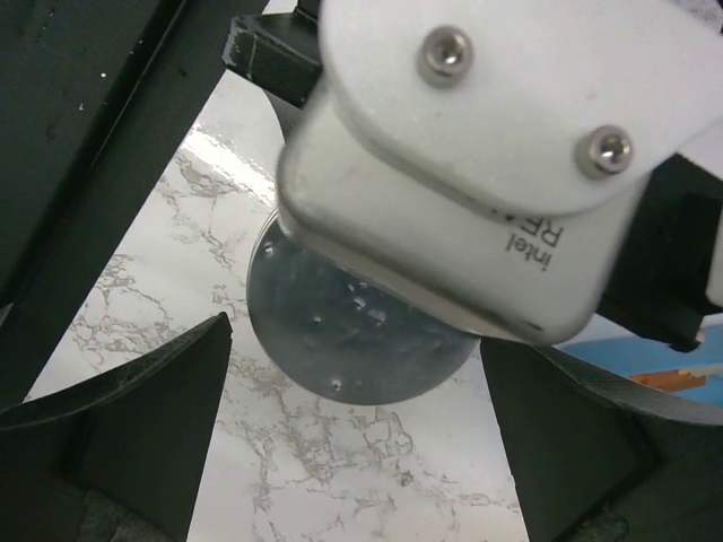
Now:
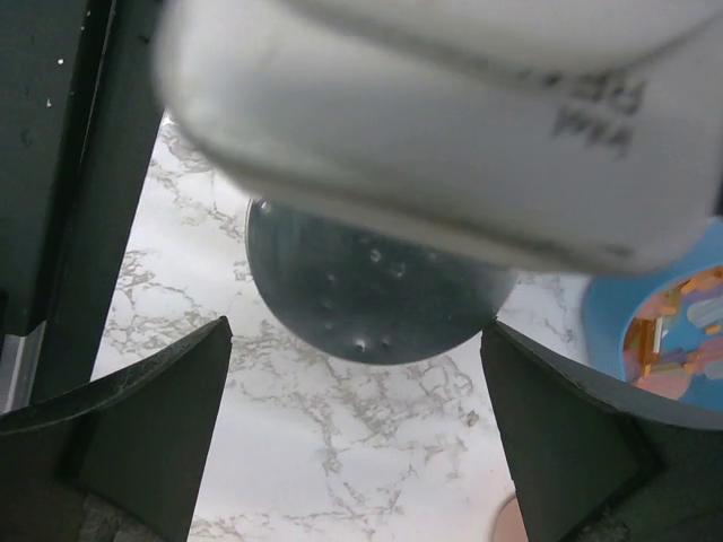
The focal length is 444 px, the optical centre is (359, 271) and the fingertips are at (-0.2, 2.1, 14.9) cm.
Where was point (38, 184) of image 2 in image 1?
[49, 175]
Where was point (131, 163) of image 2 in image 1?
[141, 175]
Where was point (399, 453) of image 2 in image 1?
[330, 501]
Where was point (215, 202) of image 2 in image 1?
[210, 226]
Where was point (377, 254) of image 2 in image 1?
[361, 303]
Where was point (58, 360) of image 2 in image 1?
[13, 345]
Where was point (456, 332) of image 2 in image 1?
[421, 383]
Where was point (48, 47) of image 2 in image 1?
[95, 61]
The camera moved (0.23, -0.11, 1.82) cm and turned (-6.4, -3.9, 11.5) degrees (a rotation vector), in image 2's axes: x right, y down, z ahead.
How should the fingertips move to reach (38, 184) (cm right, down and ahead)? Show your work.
Match in image 1: (49, 175)
Lens distortion: small
With the camera's turn undone = (49, 175) rotated by (6.4, 3.9, -11.5) degrees = (68, 188)
Parallax in x = 68 - 38 = 30 px
Pixels from centre = 68 - 359 = -291 px
Depth = (focal length * move right - pixels from centre * move ahead) / parallax = (444 * 0.23 - (-291) * 1.82) / 30 = (102.12 - (-529.62)) / 30 = 631.74 / 30 = 21.1 cm
Right of the camera: about -15.5 cm
Down from the camera: about -4.2 cm
From the fingertips = (right, down, depth) - fingertips = (-15.5, -4.2, 21.1) - (-0.2, 2.1, 14.9) = (-15.3, -6.3, 6.2) cm
Between the fingers? no
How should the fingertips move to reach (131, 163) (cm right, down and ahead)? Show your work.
Match in image 1: (141, 175)
Lens distortion: small
With the camera's turn undone = (141, 175) rotated by (6.4, 3.9, -11.5) degrees = (153, 169)
Parallax in x = 153 - 131 = 22 px
Pixels from centre = 153 - 359 = -206 px
Depth = (focal length * move right - pixels from centre * move ahead) / parallax = (444 * 0.23 - (-206) * 1.82) / 22 = (102.12 - (-374.92)) / 22 = 477.04 / 22 = 21.7 cm
Right of the camera: about -11.3 cm
Down from the camera: about -5.4 cm
From the fingertips = (right, down, depth) - fingertips = (-11.3, -5.4, 21.7) - (-0.2, 2.1, 14.9) = (-11.1, -7.5, 6.8) cm
Between the fingers? no
